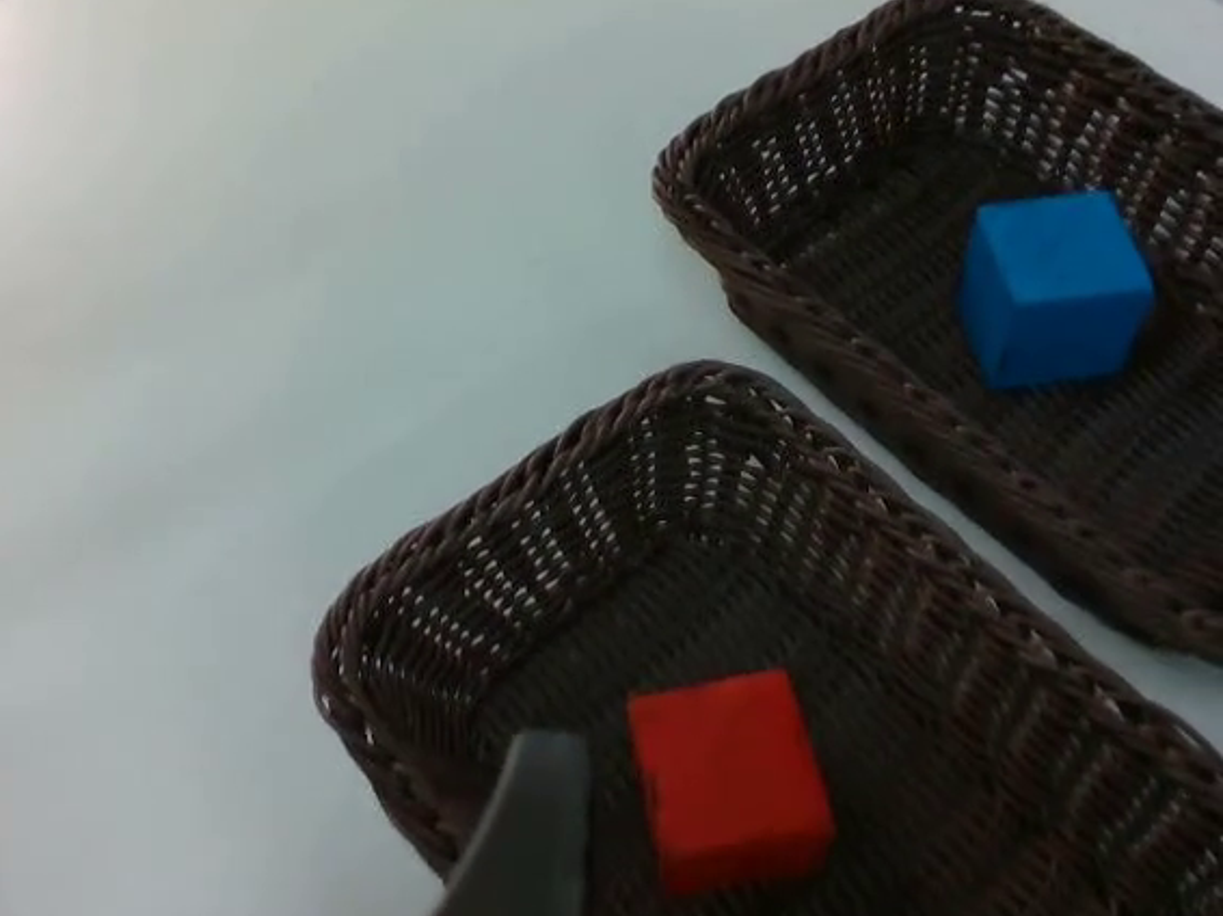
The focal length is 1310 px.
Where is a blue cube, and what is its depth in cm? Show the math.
Position in the image: (1055, 288)
Opposite edges: (957, 304), (1152, 278)
Size in the image = sqrt((1152 - 957)^2 + (304 - 278)^2) = 197 px
Physical size ≈ 7.4 cm
Depth = focal length * physical size / size in the image = 1310 * 7.4 / 197 = 49.2 cm
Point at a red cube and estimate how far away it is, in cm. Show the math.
Position in the image: (727, 780)
Opposite edges: (711, 682), (755, 882)
Size in the image = sqrt((755 - 711)^2 + (882 - 682)^2) = 205 px
Physical size ≈ 6.4 cm
Depth = focal length * physical size / size in the image = 1310 * 6.4 / 205 = 40.9 cm
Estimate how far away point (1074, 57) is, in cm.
54.0
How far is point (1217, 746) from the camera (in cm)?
44.4
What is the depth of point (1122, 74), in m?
0.53
